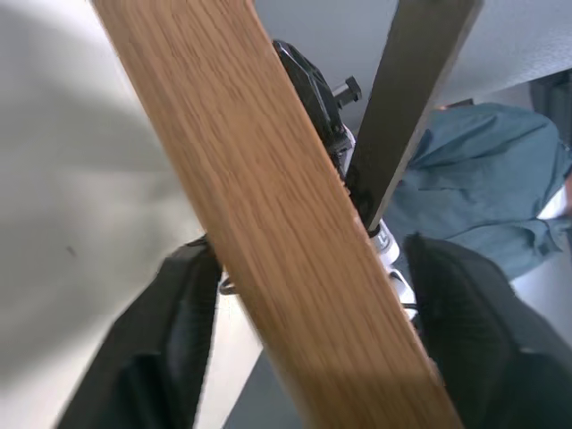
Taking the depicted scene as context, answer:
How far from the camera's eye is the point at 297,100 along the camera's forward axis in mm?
77

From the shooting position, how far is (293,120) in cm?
7.6

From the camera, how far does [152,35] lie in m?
0.082

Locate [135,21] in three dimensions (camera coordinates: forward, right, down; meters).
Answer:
(0.082, -0.035, -0.046)

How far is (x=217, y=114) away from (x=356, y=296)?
0.161ft

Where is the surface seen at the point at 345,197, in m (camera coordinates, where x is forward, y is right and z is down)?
(0.076, 0.013, -0.004)

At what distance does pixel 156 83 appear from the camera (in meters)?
0.082

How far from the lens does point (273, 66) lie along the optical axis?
0.255 feet

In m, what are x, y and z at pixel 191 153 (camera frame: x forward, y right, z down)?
(0.077, -0.020, -0.014)

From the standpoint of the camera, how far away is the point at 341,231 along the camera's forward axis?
0.076 metres

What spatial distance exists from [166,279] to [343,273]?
0.129ft

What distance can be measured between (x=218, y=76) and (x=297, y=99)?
0.75 inches

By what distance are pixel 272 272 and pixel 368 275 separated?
0.020 metres

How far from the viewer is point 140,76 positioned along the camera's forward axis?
84 mm

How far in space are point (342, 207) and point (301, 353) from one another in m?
0.031

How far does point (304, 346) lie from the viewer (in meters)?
0.072

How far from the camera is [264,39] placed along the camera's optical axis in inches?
3.15
